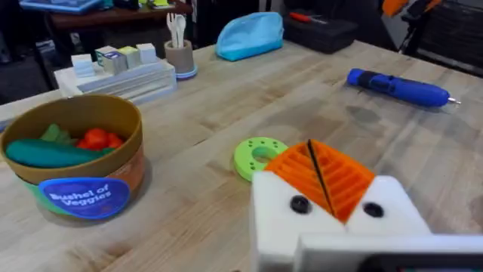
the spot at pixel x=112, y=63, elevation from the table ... 7.3 cm
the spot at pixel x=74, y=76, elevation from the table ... 5.2 cm
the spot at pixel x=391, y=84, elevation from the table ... 3.2 cm
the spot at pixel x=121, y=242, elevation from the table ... 0.0 cm
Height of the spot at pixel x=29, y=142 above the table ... 10.7 cm
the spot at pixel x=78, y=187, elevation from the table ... 7.0 cm
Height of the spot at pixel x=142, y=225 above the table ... 0.0 cm
